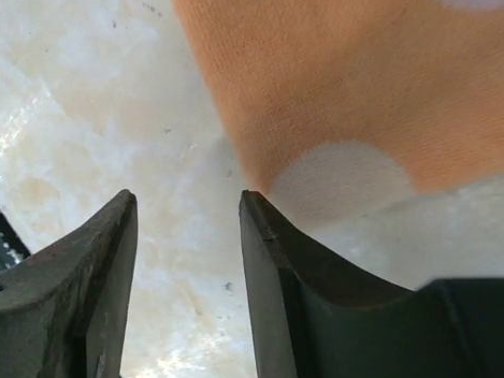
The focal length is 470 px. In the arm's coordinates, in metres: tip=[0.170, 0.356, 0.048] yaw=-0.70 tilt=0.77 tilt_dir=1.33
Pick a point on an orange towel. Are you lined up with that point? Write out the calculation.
Orange towel: at (416, 9)
Where the gripper would land if it went straight down: (230, 170)
Offset right in the image ≈ 0.062 m
Offset up in the image ≈ 0.059 m
Image right, in the arm's axes = (cos(yaw), sin(yaw)) = (cos(-0.70), sin(-0.70)) = (0.765, -0.644)
Image up, in the arm's axes = (-sin(yaw), cos(yaw)) = (0.644, 0.765)
Move = offset right × image right + offset up × image up = 0.062 × (0.765, -0.644) + 0.059 × (0.644, 0.765) = (0.085, 0.005) m
Target = tip + move = (0.170, 0.356) + (0.085, 0.005) = (0.255, 0.361) m
Length of the move = √(0.085² + 0.005²) = 0.085 m
Lined up (within 0.02 m)? 0.085 ≥ 0.02, so no
